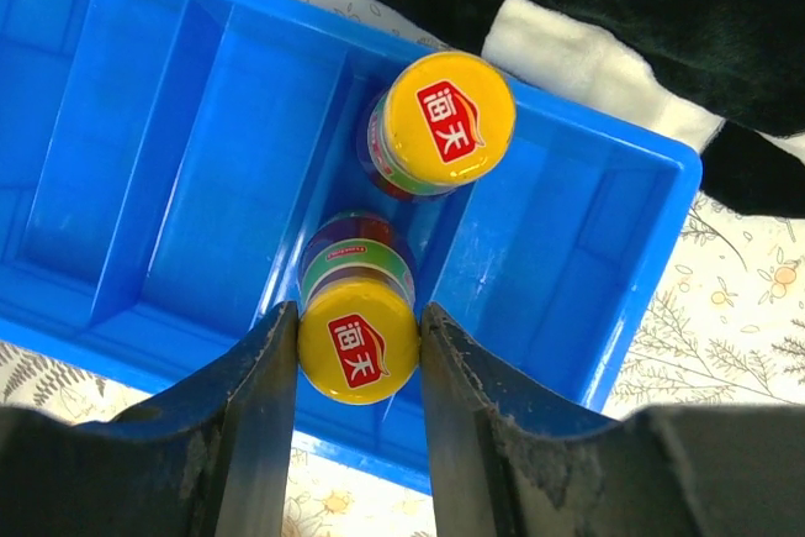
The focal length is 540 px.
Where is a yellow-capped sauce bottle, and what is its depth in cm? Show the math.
Position in the image: (435, 141)
Endpoints: (393, 83), (484, 174)
Apparent size = sqrt((484 - 393)^2 + (174 - 83)^2) = 129 px
Actual size ≈ 3.2 cm
Distance = focal length * actual size / apparent size = 540 * 3.2 / 129 = 13.4 cm
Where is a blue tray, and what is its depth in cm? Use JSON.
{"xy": [133, 172], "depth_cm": 27.0}
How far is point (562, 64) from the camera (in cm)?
30.2
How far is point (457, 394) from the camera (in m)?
0.084
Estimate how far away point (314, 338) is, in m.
0.136
